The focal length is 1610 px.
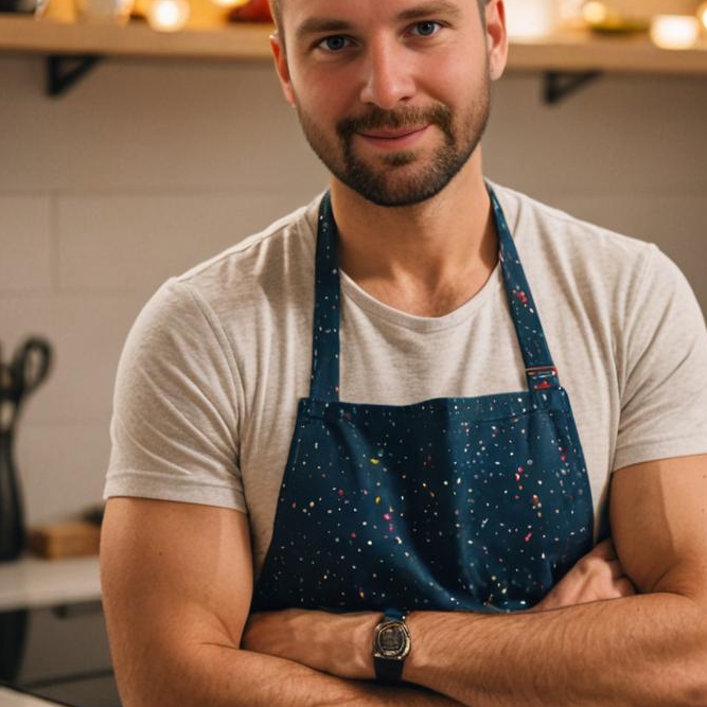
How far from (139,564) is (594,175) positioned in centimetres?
207

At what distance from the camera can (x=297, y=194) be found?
3047mm

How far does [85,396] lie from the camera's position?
2856 millimetres

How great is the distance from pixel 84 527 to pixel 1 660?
693mm

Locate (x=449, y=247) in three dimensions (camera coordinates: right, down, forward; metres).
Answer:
(0.10, -0.11, 1.65)

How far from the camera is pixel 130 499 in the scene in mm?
1514

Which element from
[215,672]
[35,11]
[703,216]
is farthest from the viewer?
[703,216]

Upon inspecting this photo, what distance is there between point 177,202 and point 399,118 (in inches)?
57.2

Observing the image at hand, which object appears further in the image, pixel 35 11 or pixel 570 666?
pixel 35 11

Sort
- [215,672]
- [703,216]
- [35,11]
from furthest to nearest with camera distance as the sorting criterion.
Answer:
1. [703,216]
2. [35,11]
3. [215,672]

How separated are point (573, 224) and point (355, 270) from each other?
0.82ft

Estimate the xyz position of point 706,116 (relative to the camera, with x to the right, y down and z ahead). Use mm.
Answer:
(778, -523, 3513)

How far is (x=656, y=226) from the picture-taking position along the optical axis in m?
3.45

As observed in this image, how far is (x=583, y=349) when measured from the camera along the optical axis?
1.62 metres

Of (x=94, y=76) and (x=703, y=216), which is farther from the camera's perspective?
(x=703, y=216)

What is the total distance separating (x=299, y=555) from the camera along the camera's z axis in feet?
5.11

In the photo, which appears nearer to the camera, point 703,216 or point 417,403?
point 417,403

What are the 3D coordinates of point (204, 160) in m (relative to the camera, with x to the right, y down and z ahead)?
(-0.27, -0.35, 2.95)

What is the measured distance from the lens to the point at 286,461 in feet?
5.10

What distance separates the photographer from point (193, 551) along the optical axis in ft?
4.92

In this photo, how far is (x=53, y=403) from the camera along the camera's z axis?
9.28ft

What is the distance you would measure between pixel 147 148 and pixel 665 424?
1.52 meters

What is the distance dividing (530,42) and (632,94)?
1.90 ft
